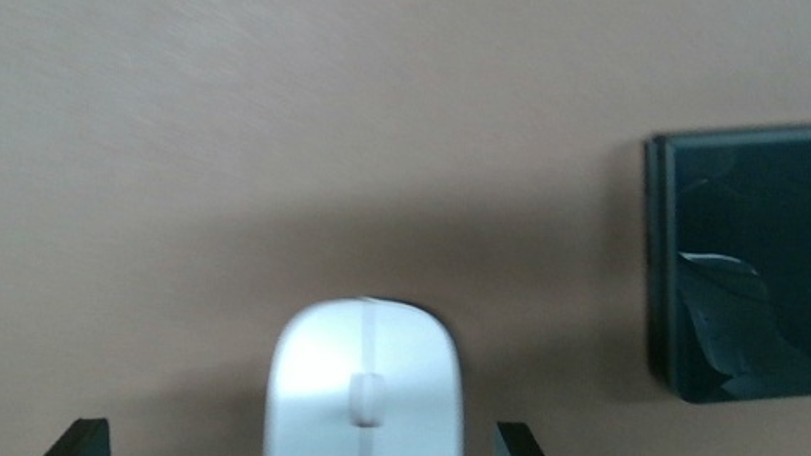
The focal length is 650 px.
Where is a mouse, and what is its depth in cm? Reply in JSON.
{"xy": [362, 411], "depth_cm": 19.7}
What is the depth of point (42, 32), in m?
0.20
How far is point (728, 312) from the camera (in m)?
0.20
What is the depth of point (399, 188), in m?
0.21
